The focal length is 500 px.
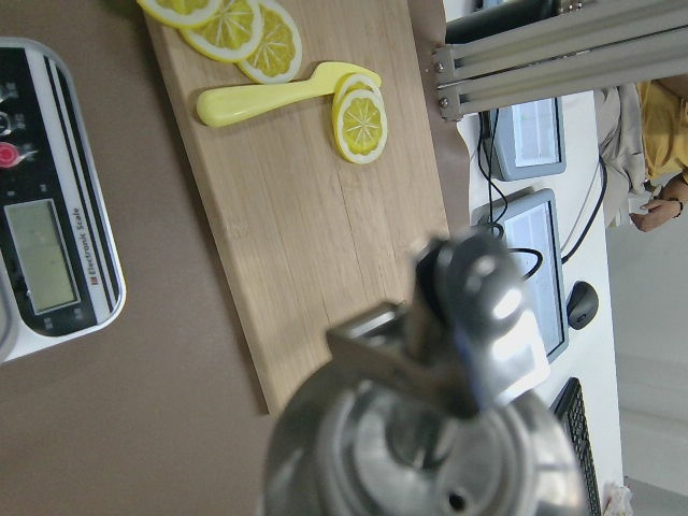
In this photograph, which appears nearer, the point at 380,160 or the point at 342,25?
the point at 342,25

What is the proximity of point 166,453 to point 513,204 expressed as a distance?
0.616 m

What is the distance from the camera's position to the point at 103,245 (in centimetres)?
26.5

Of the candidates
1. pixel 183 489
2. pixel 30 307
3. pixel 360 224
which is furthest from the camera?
pixel 360 224

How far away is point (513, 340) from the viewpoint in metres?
0.131

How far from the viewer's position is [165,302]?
311 millimetres

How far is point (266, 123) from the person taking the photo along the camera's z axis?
337mm

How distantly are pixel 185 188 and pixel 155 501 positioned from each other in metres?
0.198

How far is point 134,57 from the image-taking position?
0.292 m

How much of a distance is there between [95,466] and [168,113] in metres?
0.213

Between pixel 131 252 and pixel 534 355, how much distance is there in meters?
0.242

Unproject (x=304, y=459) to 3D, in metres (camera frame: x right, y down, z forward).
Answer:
(-0.013, 0.065, 0.158)

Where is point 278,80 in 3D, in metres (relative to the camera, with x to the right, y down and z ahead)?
(-0.045, -0.120, 0.337)

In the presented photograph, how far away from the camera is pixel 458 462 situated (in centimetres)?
14.5

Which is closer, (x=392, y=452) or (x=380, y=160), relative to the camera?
(x=392, y=452)

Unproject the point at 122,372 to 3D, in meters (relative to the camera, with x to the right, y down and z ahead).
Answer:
(-0.132, 0.069, 0.294)

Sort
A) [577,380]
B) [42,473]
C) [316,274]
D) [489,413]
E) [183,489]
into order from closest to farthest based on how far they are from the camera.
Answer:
[489,413] → [42,473] → [183,489] → [316,274] → [577,380]

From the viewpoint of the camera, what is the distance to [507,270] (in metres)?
0.134

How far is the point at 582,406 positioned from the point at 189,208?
957 mm

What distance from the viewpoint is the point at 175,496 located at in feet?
1.051

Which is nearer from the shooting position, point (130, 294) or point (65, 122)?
point (65, 122)

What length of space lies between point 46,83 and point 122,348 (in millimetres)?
149

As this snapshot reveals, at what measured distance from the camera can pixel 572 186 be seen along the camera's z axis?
962 mm
